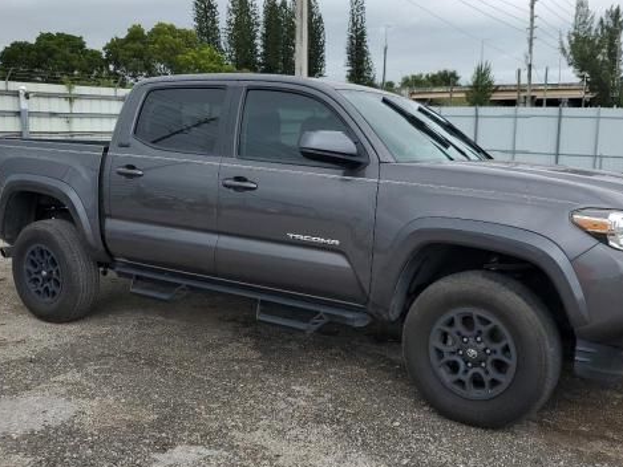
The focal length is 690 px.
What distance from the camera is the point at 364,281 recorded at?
3.78m

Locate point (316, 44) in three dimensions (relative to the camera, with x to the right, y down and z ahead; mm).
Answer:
(510, -17087, 62410)

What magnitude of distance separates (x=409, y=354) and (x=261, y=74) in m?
2.07

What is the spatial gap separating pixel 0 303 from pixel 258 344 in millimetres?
2442

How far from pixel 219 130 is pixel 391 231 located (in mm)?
1447

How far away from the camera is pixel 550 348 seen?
10.7ft

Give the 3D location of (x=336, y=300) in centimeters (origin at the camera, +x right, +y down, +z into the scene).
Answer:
(15, 39, 396)

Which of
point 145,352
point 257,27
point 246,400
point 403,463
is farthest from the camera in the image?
point 257,27

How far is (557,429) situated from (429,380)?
72 cm

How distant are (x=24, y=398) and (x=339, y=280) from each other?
6.16 feet

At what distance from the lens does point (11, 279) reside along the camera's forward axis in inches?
264

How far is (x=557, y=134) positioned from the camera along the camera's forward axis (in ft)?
79.2

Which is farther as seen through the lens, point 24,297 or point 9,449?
point 24,297

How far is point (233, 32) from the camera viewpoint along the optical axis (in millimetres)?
63606

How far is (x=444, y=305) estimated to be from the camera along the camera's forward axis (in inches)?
138

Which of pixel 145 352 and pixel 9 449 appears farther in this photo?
pixel 145 352

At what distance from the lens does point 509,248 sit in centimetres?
330

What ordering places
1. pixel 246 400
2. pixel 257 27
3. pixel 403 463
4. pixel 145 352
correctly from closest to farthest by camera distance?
pixel 403 463, pixel 246 400, pixel 145 352, pixel 257 27

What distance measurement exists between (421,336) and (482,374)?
14.7 inches

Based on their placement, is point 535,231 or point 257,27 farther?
point 257,27

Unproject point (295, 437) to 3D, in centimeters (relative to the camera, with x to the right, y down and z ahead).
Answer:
(-8, 103, 343)

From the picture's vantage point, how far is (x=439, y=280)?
3628mm

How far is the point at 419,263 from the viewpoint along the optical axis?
3.72 metres
